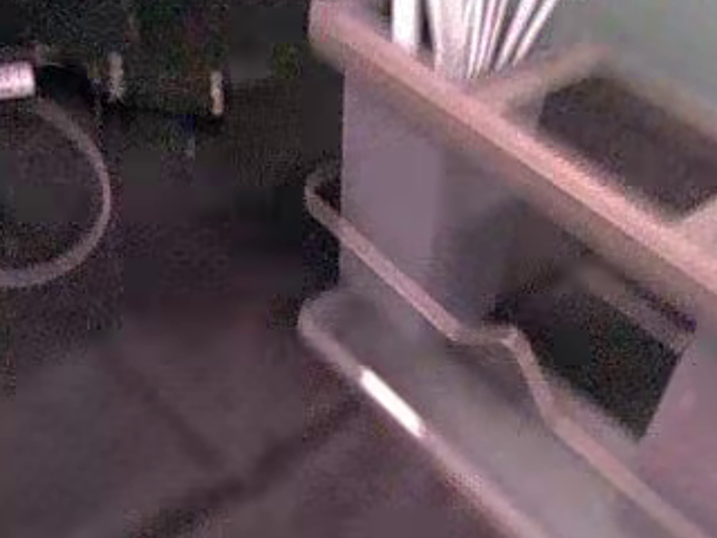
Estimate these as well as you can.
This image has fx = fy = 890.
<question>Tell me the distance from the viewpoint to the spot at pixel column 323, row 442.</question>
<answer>roughly 36.5 centimetres</answer>
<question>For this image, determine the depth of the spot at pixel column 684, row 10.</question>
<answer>roughly 85.4 centimetres</answer>
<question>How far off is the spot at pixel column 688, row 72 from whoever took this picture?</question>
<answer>roughly 87.7 centimetres</answer>
